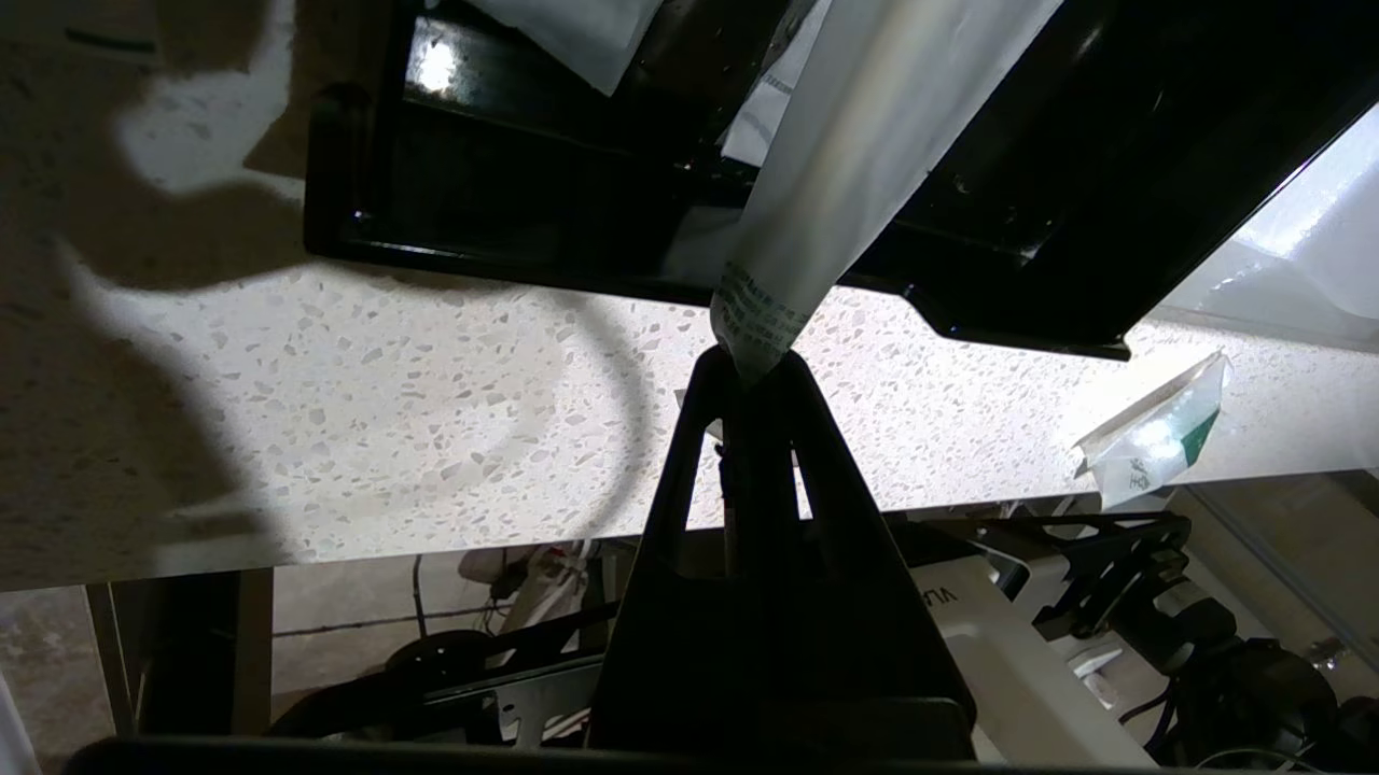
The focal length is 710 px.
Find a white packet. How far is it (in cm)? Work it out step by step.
Location: (1142, 448)
Edges: (1142, 399), (1187, 469)
Size in pixels = sqrt((1187 - 1142)**2 + (469 - 399)**2) = 83 px
Physical size ~ 4.4 cm
Depth = focal length * physical size / size in pixels = 710 * 4.4 / 83 = 37.6 cm
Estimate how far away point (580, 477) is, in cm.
23.5
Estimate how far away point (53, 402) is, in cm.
14.8
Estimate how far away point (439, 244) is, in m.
0.100
